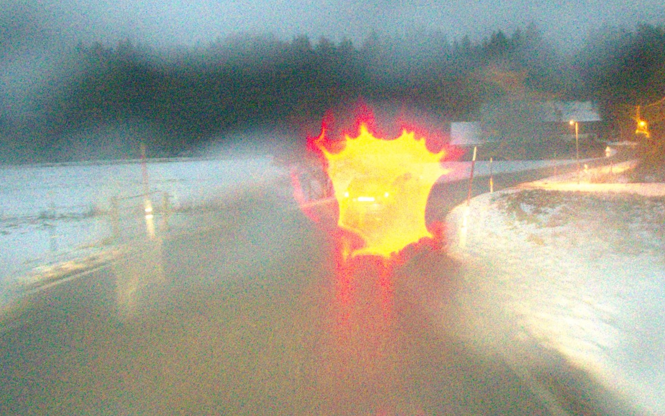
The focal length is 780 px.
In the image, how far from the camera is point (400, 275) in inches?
515

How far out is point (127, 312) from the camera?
29.4 ft

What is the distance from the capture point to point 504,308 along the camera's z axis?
10095mm

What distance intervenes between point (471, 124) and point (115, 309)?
36.0 ft

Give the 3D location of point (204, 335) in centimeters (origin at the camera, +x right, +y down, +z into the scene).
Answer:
(-126, 119, 770)

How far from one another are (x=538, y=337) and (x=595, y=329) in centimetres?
72

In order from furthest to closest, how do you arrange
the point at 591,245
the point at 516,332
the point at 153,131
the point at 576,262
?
the point at 153,131 → the point at 591,245 → the point at 576,262 → the point at 516,332

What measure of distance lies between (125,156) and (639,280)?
11.9m

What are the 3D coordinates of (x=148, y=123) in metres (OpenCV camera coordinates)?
(-4.39, -1.92, 18.42)

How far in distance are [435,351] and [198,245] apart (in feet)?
34.4

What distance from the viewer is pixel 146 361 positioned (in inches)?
261

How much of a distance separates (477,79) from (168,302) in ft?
34.5

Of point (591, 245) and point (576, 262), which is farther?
point (591, 245)

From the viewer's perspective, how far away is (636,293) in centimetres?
1080

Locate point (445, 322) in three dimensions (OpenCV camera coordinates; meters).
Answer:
(1.27, 1.22, 8.77)

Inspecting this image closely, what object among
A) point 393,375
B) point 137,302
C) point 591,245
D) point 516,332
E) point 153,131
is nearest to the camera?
point 393,375

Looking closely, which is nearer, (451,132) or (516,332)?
(516,332)

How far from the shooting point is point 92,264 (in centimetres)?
1365

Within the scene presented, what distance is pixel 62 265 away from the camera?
1314cm

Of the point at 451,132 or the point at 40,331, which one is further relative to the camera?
the point at 451,132

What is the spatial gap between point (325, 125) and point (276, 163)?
5.80 meters

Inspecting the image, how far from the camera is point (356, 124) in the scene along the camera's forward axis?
6858 cm

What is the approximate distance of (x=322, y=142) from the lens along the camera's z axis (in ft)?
223
